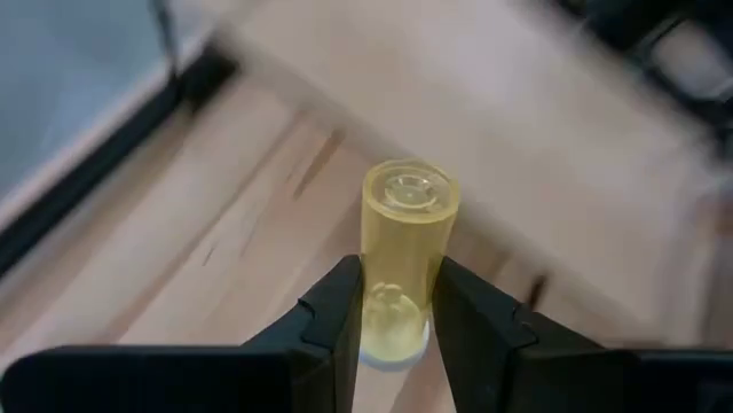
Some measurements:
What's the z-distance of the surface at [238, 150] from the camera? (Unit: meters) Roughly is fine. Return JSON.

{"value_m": 0.35}

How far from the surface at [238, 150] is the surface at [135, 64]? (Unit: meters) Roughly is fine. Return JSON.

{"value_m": 0.12}

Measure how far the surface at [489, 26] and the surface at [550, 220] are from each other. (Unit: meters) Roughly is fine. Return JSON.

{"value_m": 0.27}

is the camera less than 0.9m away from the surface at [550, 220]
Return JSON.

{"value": true}

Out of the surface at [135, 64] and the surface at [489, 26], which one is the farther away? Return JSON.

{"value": "surface at [489, 26]"}

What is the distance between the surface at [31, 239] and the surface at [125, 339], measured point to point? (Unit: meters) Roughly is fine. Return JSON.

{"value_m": 0.10}

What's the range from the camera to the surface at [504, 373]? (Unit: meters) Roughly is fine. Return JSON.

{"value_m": 0.06}

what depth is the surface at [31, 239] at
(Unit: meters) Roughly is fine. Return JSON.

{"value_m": 0.28}

